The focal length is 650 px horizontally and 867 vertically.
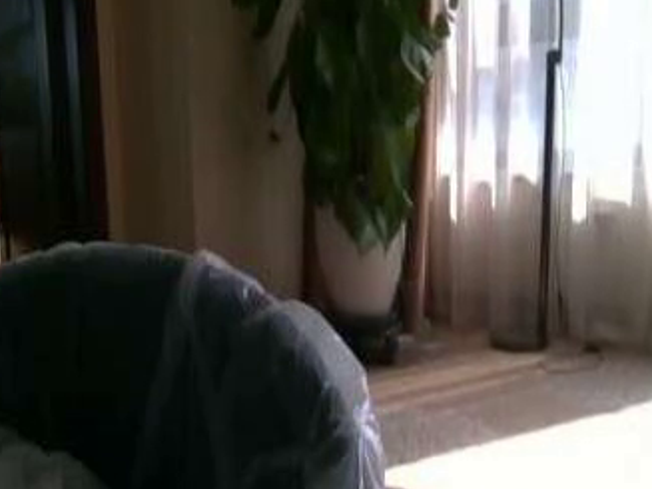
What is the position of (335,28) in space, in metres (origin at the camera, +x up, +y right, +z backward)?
(0.493, 0.029, -2.046)

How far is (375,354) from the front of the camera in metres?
2.24

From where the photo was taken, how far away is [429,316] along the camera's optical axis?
9.427 feet

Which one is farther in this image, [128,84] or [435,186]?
[435,186]

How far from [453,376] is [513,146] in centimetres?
86.7

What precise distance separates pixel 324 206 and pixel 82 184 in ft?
3.03

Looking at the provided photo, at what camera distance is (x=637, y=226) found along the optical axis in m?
2.34

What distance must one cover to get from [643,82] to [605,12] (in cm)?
24.0

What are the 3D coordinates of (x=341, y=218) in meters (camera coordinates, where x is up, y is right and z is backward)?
(0.058, 0.049, -2.099)

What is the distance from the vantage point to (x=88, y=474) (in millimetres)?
234

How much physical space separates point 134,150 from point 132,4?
0.38 meters

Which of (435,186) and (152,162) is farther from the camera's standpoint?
(435,186)

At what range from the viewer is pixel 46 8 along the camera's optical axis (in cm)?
240.1

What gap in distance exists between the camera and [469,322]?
2.77 meters

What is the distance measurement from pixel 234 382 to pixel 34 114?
257.2cm

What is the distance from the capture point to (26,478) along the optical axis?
225mm

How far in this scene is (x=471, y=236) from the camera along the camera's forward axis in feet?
9.04

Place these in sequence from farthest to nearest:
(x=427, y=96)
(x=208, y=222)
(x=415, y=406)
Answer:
(x=427, y=96) > (x=208, y=222) > (x=415, y=406)

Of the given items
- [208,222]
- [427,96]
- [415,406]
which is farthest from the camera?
[427,96]

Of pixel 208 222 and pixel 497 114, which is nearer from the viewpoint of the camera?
pixel 208 222

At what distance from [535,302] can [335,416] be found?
2492mm

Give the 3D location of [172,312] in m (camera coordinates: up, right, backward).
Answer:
(-0.020, -0.060, -0.250)

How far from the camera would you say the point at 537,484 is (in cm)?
138.3
